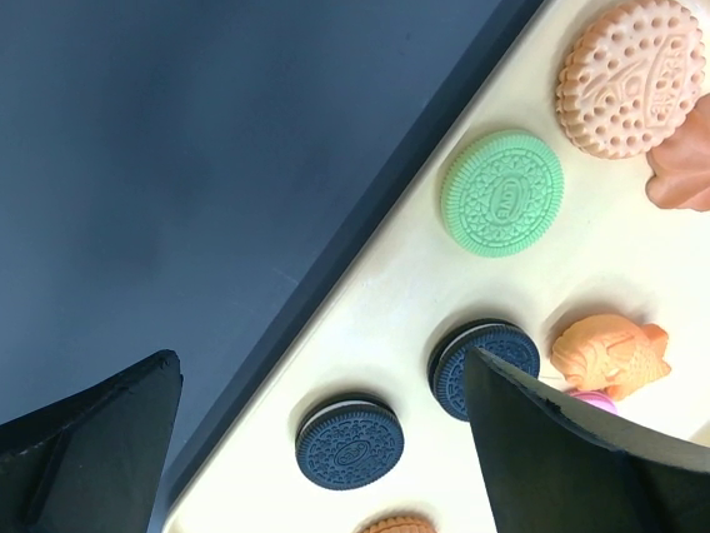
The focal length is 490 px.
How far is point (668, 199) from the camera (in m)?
0.184
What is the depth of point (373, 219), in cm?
17.7
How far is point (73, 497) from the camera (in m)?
0.086
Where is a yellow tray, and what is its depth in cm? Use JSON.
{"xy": [250, 528], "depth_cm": 23.1}
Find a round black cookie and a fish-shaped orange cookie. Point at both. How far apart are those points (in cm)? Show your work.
Round black cookie: at (350, 441), depth ≈ 20.1 cm
Fish-shaped orange cookie: at (608, 353), depth ≈ 19.6 cm
Gap in the image plane ≈ 11.0 cm
Depth gap = 20.1 - 19.6 = 0.5 cm
Straight-line distance = sqrt(gap in the image plane^2 + depth gap^2) = sqrt(11.0^2 + 0.5^2) = 11.0 cm
